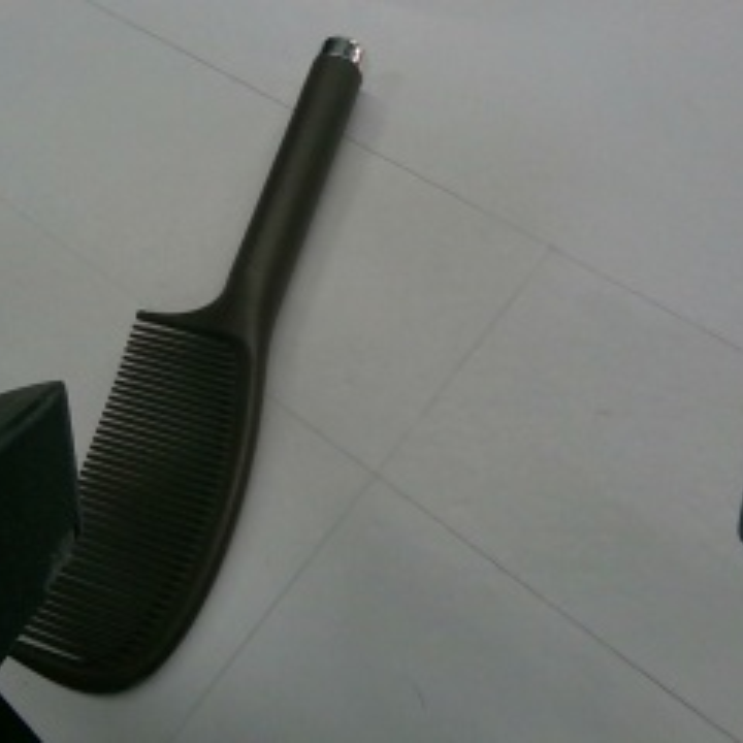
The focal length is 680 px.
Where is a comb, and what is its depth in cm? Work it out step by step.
Location: (202, 450)
Endpoints: (87, 691), (326, 40)
Apparent span = √((326 - 87)² + (691 - 40)²) = 693 px
Physical span ≈ 21.7 cm
Depth = focal length × physical span / apparent span = 680 × 21.7 / 693 = 21.3 cm
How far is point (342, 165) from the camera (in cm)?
23.8
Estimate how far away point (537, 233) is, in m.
0.218
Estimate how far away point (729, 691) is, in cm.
16.3
